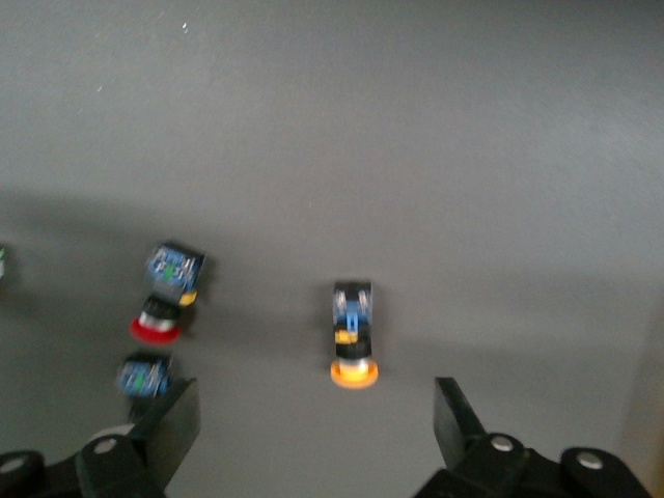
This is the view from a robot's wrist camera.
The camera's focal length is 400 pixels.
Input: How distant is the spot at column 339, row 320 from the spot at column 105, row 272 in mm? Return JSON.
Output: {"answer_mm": 210}
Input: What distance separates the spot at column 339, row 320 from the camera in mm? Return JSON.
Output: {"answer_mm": 307}
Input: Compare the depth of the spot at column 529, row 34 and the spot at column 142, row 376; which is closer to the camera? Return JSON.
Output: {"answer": "spot at column 529, row 34"}
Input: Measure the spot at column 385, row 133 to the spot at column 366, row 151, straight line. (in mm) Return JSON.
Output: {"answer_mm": 20}
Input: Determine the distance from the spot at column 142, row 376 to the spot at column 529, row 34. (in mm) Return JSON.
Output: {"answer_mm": 405}
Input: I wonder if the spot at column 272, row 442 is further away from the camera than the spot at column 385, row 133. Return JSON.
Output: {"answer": true}
